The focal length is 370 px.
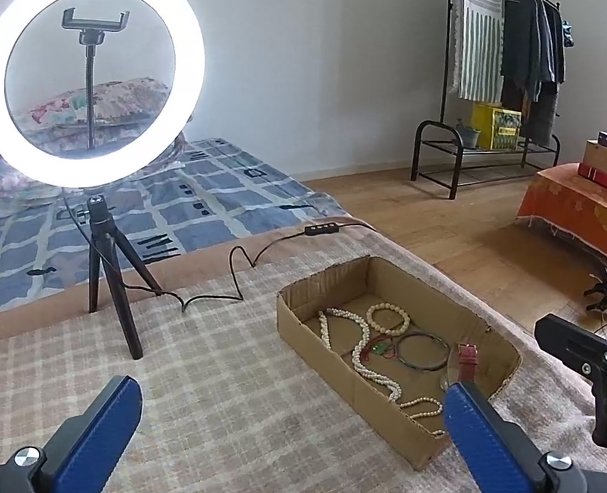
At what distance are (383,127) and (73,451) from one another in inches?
88.51

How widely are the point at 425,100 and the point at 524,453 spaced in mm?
2446

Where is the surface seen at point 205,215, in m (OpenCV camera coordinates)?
(-0.225, -0.073, 0.825)

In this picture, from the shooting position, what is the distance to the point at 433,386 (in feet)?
1.215

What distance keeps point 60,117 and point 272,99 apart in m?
1.068

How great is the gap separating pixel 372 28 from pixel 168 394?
2.040 m

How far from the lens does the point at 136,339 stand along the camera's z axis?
42.0cm

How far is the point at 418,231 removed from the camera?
4.867 ft

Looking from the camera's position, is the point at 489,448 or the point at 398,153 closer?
the point at 489,448

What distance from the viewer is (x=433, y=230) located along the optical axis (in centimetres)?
149.8

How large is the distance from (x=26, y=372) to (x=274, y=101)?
64.14 inches

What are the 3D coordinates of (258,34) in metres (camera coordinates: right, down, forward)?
(-0.201, -1.003, 1.510)

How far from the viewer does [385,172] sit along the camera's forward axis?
218.9 cm

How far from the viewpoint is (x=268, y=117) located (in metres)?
1.734

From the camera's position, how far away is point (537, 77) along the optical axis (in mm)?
1710

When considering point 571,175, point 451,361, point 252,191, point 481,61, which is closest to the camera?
point 451,361

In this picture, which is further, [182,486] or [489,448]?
[182,486]

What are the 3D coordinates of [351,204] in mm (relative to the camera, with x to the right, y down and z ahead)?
(225, -199, 1715)

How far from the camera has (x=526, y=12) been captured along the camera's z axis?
1.569 metres

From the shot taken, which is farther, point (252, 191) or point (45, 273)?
point (252, 191)

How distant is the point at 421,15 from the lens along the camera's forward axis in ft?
6.085

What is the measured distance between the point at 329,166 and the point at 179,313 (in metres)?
1.681

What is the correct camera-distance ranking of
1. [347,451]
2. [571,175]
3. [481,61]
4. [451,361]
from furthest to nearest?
[481,61]
[571,175]
[451,361]
[347,451]
